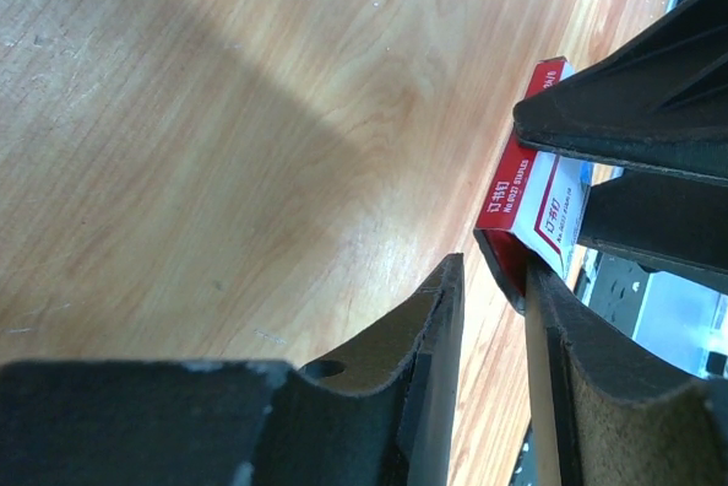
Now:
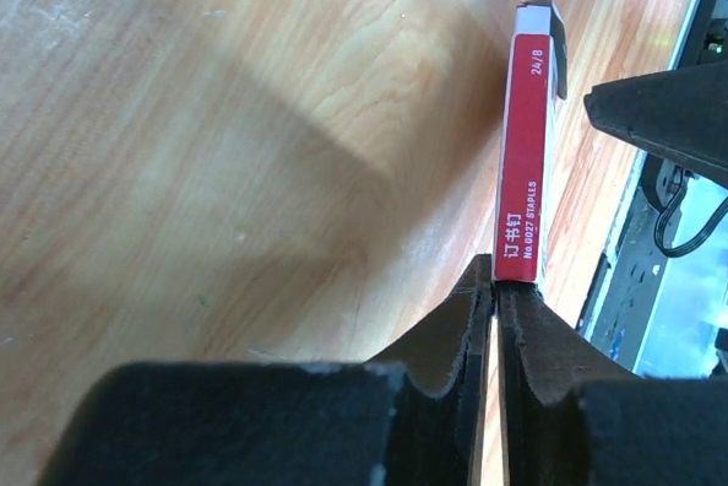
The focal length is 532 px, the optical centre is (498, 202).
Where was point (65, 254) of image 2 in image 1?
[112, 238]
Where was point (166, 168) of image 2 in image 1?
[192, 171]
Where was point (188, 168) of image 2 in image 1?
[209, 172]
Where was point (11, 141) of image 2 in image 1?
[78, 145]
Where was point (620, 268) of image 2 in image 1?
[600, 283]
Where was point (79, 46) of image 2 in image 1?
[130, 72]
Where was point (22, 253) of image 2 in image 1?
[81, 234]
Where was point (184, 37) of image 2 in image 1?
[209, 66]
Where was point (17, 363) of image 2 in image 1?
[73, 325]
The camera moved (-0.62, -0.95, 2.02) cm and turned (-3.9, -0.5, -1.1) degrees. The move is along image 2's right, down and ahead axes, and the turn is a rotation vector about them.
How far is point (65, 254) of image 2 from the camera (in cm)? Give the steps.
Same point in image 1: (112, 238)
Lens distortion: small
Without the rotation = (112, 238) rotated by (3.9, 0.5, 1.1) degrees = (119, 194)
Disparity in y = 194 − 254 = -60 px
Pixels from centre = 194 − 202 = -8 px
Depth = (focal length × move down − pixels from centre × move ahead) ÷ disparity = (532 × (-0.95) − (-8) × 2.02) ÷ (-60) = (-505.4 − (-16.16)) ÷ (-60) = -489.24 ÷ (-60) = 8.2 cm
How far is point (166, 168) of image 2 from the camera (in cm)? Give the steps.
Same point in image 1: (192, 171)
Lens distortion: small
Without the rotation = (192, 171) rotated by (3.9, 0.5, 1.1) degrees = (197, 129)
Disparity in y = 129 − 168 = -39 px
Pixels from centre = 129 − 202 = -73 px
Depth = (focal length × move down − pixels from centre × move ahead) ÷ disparity = (532 × (-0.95) − (-73) × 2.02) ÷ (-39) = (-505.4 − (-147.46)) ÷ (-39) = -357.94 ÷ (-39) = 9.2 cm
